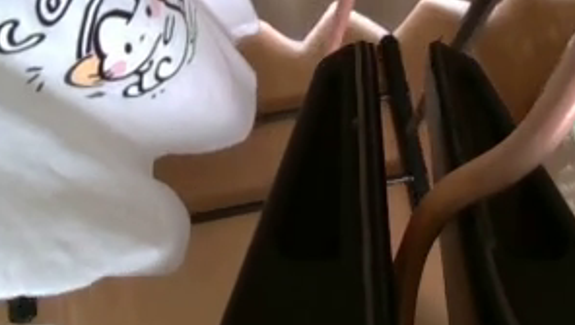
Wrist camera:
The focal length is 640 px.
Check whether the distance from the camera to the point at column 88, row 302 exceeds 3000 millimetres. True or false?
False.

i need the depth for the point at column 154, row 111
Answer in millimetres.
652 millimetres.

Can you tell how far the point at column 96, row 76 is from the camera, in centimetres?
52.0 centimetres.

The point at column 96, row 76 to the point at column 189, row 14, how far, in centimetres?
13.5 centimetres.

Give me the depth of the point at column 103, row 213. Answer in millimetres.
506 millimetres.

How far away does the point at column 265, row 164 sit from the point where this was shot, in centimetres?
120.2 centimetres.

